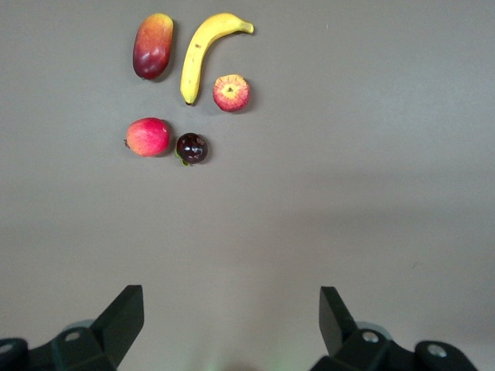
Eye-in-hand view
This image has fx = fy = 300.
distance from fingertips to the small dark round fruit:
17.5 inches
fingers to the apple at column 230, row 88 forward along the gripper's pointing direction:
15.6 inches
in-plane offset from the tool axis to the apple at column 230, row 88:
1.0 inches to the left, then 8.2 inches up
